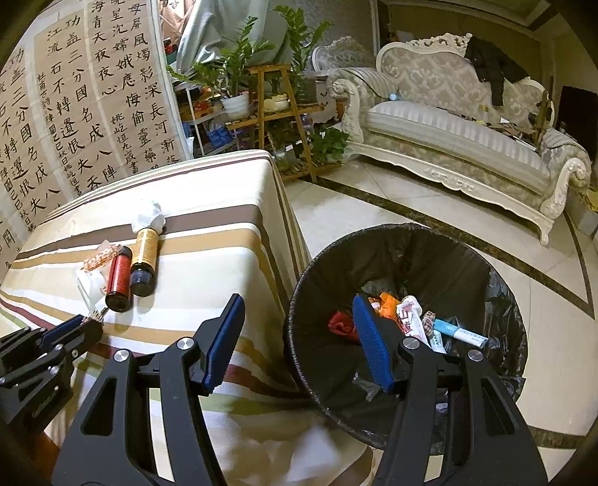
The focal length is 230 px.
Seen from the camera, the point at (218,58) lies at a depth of 0.935m.
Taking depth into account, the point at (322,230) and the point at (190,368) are 1.081m apart.
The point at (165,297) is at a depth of 0.157m.
